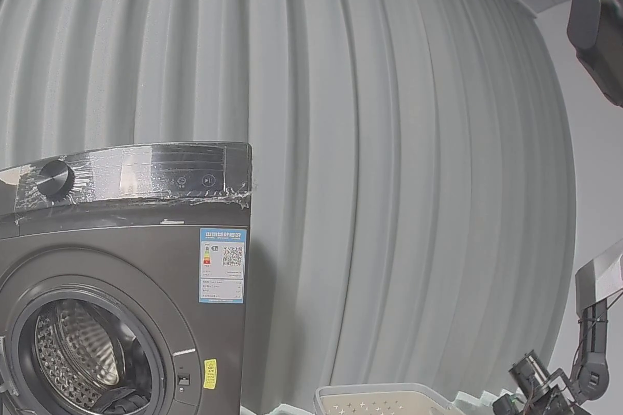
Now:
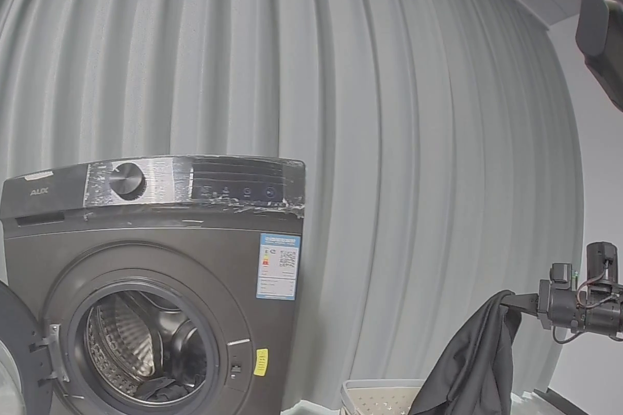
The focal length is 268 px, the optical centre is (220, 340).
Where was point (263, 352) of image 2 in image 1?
[211, 363]
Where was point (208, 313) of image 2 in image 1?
[148, 321]
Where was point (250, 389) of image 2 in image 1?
[201, 403]
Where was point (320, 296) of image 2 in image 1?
[297, 295]
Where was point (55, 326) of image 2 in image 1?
[0, 338]
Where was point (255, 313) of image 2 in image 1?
[199, 320]
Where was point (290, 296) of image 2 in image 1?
[238, 299]
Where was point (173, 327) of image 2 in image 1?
[133, 333]
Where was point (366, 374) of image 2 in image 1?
[348, 376]
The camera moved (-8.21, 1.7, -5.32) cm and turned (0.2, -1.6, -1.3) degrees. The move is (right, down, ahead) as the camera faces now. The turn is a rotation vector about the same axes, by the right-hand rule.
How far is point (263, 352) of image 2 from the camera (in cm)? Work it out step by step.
Match in image 1: (211, 363)
Lens distortion: small
With the camera's turn undone = (211, 363) rotated by (-0.2, 1.6, 1.3) degrees = (218, 364)
Disparity in x = 218 − 263 = -45 px
Pixels from centre = 218 − 220 = -2 px
Depth = (focal length × move right − pixels from centre × move ahead) ÷ disparity = (268 × (-8.21) − (-2) × (-5.32)) ÷ (-45) = (-2200.28 − 10.64) ÷ (-45) = -2210.92 ÷ (-45) = 49.1 cm
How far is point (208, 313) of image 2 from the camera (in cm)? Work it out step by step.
Match in image 1: (148, 321)
Lens distortion: small
With the camera's turn undone = (148, 321) rotated by (-0.2, 1.6, 1.3) degrees = (156, 321)
Disparity in x = 156 − 208 = -52 px
Pixels from centre = 156 − 220 = -64 px
Depth = (focal length × move right − pixels from centre × move ahead) ÷ disparity = (268 × (-8.21) − (-64) × (-5.32)) ÷ (-52) = (-2200.28 − 340.48) ÷ (-52) = -2540.76 ÷ (-52) = 48.9 cm
